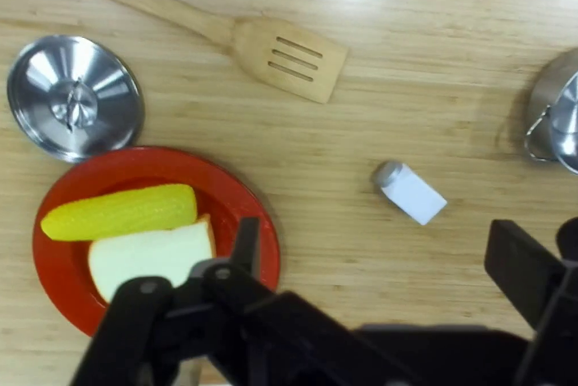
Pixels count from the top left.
<question>Not the length, the width: how wide is the lid at (76, 106)?</question>
<answer>~12.3 centimetres.</answer>
<question>Compute the norm of the vector from the lid at (76, 106) to the red plate at (137, 167).</question>
<answer>~8.0 centimetres.</answer>
<question>What's the range from the camera to the lid at (76, 106)?</question>
<answer>~40.7 centimetres.</answer>
